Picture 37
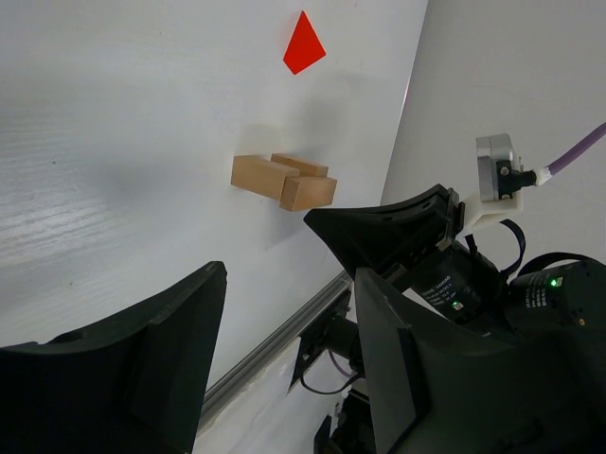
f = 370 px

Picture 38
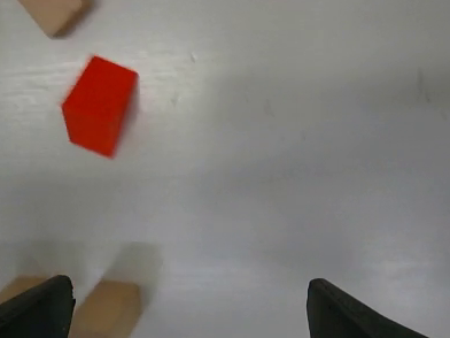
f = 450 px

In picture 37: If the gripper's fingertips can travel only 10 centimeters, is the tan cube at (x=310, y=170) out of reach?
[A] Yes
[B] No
[A] Yes
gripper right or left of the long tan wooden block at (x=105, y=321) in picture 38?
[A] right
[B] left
[A] right
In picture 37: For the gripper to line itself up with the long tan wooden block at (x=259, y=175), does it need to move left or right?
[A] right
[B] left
[B] left
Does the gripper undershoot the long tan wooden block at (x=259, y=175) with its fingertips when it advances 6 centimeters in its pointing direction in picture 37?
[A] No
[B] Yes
[B] Yes
